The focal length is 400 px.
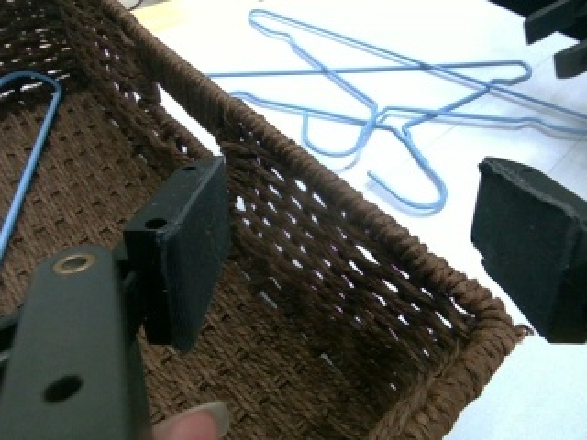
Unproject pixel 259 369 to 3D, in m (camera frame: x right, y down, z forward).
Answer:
(-0.018, 0.081, 0.219)

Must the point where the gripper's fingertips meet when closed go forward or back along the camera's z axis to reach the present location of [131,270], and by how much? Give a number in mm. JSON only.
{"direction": "back", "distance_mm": 25}

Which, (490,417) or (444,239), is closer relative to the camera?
(490,417)

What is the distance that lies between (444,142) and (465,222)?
0.308ft

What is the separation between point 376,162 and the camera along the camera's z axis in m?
0.331

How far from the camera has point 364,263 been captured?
0.158 meters

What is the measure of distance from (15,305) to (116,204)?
0.083 m

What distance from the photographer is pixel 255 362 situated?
22.2 cm

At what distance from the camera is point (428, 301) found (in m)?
0.136

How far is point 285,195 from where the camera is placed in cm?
18.3

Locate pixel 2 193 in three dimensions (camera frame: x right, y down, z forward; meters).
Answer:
(-0.196, -0.018, 0.285)

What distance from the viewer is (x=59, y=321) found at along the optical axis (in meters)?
0.064

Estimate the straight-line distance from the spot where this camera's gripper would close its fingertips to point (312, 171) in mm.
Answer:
56

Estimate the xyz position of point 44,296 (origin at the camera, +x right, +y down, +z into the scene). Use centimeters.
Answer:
(-4.1, 1.3, 6.9)

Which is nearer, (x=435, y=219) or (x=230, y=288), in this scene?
(x=230, y=288)

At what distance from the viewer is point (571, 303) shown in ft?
0.251

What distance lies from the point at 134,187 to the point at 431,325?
23.2 centimetres

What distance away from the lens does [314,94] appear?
15.20 inches

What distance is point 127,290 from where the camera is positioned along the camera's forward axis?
0.077m

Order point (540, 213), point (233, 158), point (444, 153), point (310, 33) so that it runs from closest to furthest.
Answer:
1. point (540, 213)
2. point (233, 158)
3. point (444, 153)
4. point (310, 33)

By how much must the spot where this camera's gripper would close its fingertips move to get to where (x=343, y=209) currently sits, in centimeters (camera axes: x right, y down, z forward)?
(0.6, 0.1, 4.6)

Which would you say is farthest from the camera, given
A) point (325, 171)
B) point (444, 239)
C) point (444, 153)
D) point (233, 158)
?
point (444, 153)

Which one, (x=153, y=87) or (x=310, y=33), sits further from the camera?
(x=310, y=33)

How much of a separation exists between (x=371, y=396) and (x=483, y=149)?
9.83 inches

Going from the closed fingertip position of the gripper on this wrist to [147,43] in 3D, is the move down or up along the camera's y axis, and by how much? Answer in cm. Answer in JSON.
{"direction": "up", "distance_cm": 9.2}

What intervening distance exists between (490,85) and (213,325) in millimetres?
377

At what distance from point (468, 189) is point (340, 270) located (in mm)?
196
